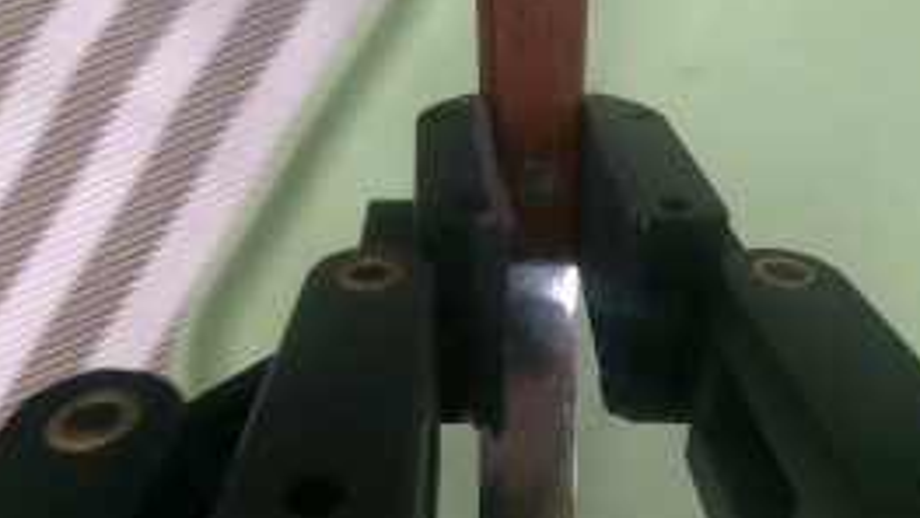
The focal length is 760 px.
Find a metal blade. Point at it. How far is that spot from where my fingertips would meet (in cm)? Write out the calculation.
Where the fingertips would meet: pixel (516, 201), depth ~ 10.8 cm
Metal blade: pixel (526, 512), depth ~ 10.6 cm
Ahead = object depth - fingertip depth = 10.6 - 10.8 = -0.2 cm
Right of the fingertips ~ 0.1 cm
Down from the fingertips ~ 4.3 cm
Straight-line distance = sqrt(ahead**2 + right**2 + down**2) = sqrt((-0.2)**2 + 0.1**2 + 4.3**2) = 4.3 cm
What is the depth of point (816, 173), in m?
0.16
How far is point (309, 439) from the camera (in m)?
0.06
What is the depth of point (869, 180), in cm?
16.3
